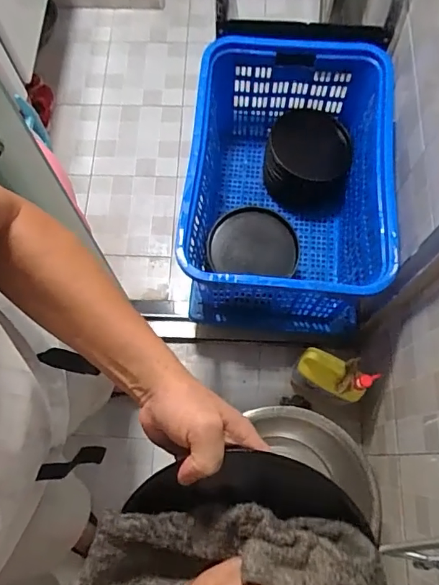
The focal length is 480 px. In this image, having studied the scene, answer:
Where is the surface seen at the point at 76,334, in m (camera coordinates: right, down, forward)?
(-0.135, 0.039, 0.446)

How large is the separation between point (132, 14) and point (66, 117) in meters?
0.484

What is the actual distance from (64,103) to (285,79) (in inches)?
30.90

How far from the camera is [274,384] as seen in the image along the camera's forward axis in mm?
1394

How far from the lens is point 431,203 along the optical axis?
96.3cm

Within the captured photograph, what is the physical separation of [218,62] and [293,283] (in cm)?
64.3

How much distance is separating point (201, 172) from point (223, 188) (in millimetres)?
334

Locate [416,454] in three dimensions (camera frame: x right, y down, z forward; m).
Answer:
(0.399, 0.329, 0.976)

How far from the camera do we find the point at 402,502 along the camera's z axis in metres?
1.073

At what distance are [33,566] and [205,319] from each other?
706mm

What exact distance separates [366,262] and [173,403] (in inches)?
33.97

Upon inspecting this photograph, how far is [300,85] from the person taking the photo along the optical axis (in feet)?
4.132

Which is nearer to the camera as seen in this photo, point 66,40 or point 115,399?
point 115,399

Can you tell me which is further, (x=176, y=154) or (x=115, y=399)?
(x=176, y=154)

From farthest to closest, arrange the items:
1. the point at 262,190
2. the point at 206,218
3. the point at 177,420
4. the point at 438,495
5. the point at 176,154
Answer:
the point at 176,154
the point at 262,190
the point at 206,218
the point at 438,495
the point at 177,420

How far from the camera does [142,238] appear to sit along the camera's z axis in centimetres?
154.2

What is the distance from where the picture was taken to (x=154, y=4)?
170.7 cm

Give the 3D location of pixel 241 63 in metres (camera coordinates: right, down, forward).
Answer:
(0.055, -0.583, 1.213)

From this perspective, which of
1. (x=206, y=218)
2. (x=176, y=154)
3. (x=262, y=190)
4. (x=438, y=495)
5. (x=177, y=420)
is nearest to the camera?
(x=177, y=420)

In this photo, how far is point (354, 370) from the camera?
3.869 ft

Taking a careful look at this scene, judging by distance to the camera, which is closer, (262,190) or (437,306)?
(437,306)

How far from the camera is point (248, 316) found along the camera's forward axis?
1.267 meters

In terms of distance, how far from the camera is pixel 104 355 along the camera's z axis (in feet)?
1.445
